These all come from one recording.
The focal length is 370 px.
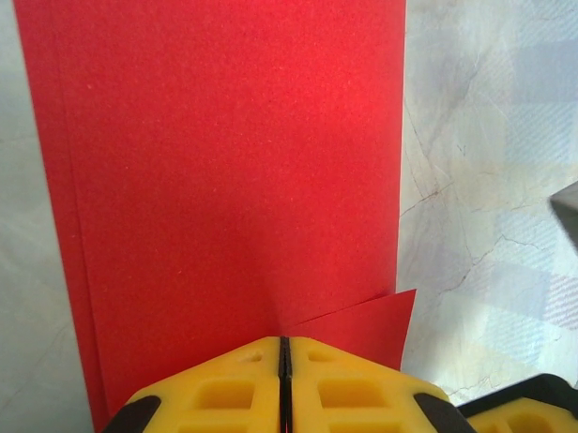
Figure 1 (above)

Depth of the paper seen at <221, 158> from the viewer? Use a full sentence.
Seen from the camera, the paper seen at <221, 158> lies at a depth of 7.5 cm.
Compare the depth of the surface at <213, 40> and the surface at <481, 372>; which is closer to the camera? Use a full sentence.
Of the surface at <213, 40> and the surface at <481, 372>, nearest the camera position is the surface at <213, 40>.
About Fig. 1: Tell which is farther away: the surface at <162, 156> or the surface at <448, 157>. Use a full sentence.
Between the surface at <162, 156> and the surface at <448, 157>, the object deeper in the scene is the surface at <448, 157>.
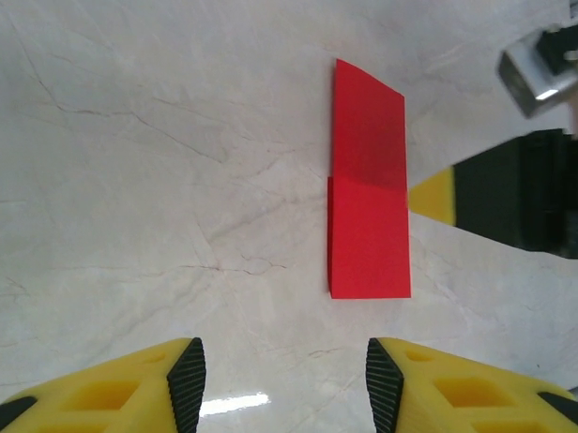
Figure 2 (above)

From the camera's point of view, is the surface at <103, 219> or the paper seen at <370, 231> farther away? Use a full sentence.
Comparing the paper seen at <370, 231> with the surface at <103, 219>, the object at greater depth is the paper seen at <370, 231>.
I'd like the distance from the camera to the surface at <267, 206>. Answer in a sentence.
The camera's distance to the surface at <267, 206> comes out to 25.4 cm.
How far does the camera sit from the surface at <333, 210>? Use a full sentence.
Seen from the camera, the surface at <333, 210> lies at a depth of 28.7 cm.
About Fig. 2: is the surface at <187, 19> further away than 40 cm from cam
no
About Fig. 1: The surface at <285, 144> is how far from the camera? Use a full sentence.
The surface at <285, 144> appears at a camera distance of 8.5 cm.
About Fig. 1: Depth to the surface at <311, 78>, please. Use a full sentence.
The surface at <311, 78> lies at roughly 8.7 cm from the camera.
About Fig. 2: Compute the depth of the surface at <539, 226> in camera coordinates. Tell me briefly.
The surface at <539, 226> is at a depth of 19.7 cm.
